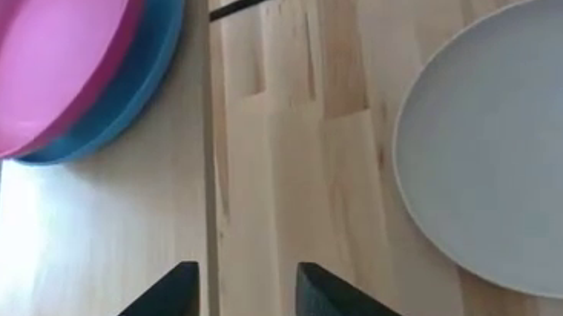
(1) Tell me the distance between the camera and the cream plate at [559, 149].
Options: 70.6 centimetres | 36.3 centimetres | 137.3 centimetres
Solution: 36.3 centimetres
(2) is pixel [152, 88] more distant from the lens than pixel [364, 79]
Options: No | Yes
Solution: No
(3) Tell me how far into the scene pixel [494, 177] sits, measured from the camera.
Options: 54.8 centimetres | 37.4 centimetres
Solution: 37.4 centimetres
